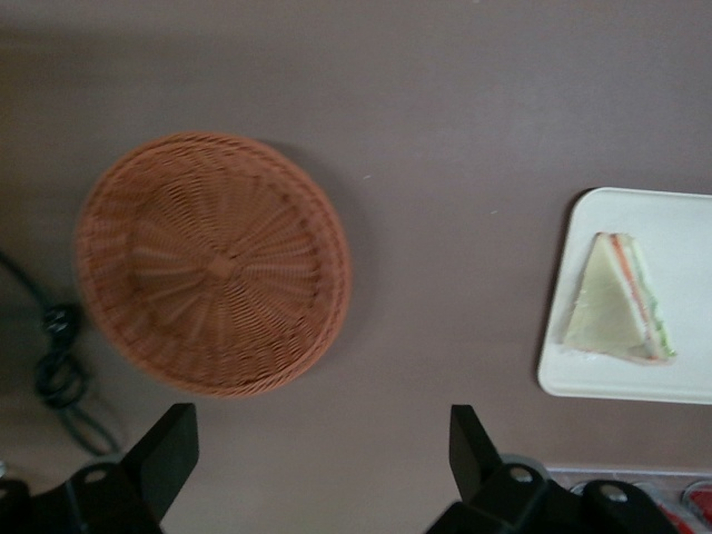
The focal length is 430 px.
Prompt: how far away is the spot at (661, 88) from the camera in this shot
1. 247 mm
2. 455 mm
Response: 2

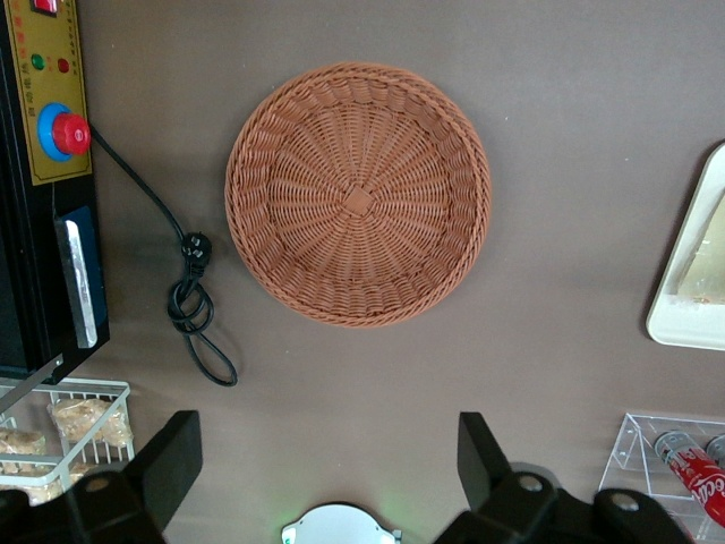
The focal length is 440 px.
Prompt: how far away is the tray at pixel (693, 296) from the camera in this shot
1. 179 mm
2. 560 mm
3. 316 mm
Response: 2

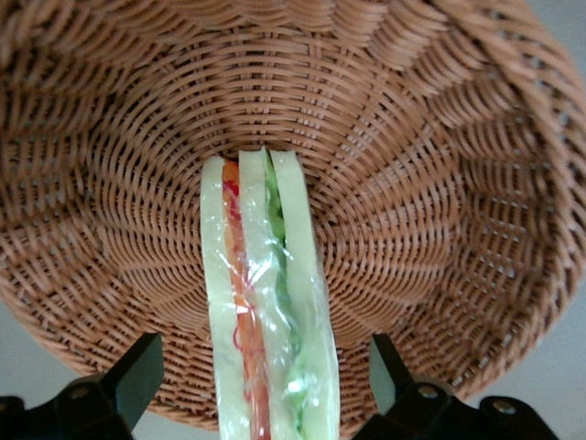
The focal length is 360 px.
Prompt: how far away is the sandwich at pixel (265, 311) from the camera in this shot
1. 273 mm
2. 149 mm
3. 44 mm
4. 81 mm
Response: 2

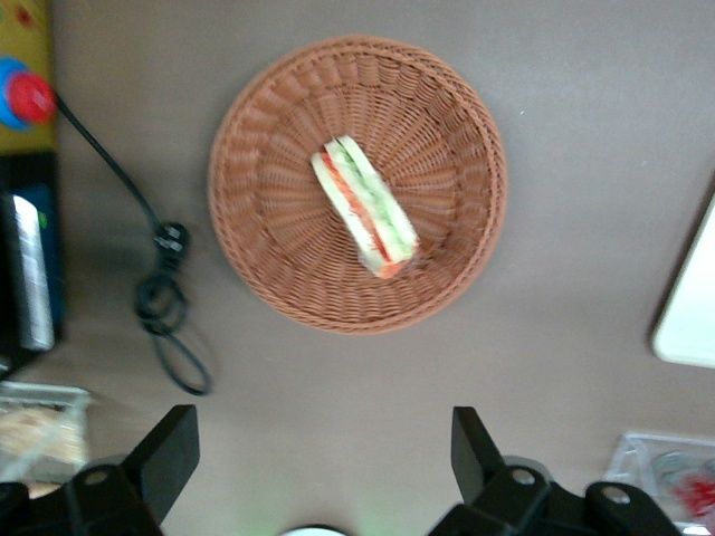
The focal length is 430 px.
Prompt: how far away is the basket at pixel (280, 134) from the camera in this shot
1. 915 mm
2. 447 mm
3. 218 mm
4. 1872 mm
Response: 2

